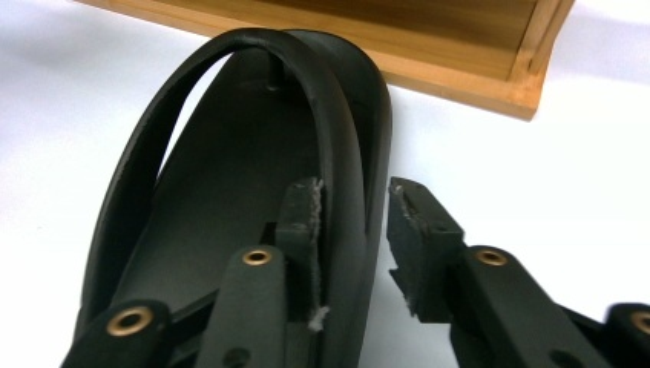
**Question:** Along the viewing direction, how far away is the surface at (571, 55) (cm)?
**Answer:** Roughly 23.8 cm.

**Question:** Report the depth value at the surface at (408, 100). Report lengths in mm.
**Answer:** Roughly 217 mm.

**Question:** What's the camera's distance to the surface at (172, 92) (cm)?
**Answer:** Roughly 18.2 cm.

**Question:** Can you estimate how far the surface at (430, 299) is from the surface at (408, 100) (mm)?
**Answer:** Roughly 166 mm.

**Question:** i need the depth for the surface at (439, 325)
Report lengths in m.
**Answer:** Roughly 0.133 m.

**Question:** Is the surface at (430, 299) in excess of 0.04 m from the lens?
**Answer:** Yes.

